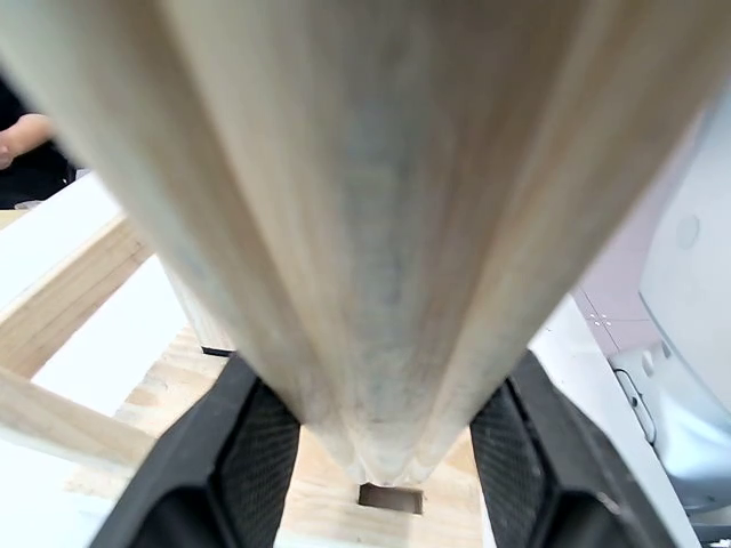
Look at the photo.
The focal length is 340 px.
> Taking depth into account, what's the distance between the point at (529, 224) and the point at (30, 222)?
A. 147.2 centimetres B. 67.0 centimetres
B
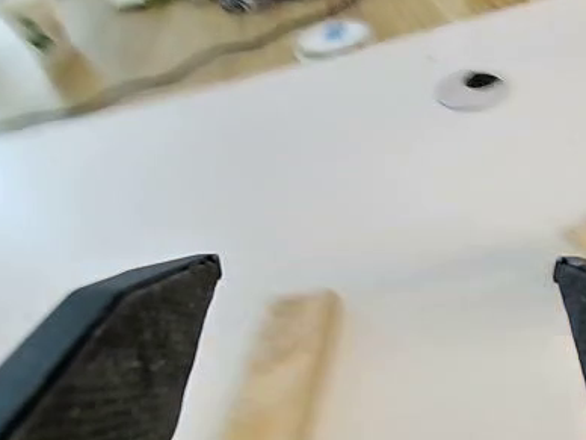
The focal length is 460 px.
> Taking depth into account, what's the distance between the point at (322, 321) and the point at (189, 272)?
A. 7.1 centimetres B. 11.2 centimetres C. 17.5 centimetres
C
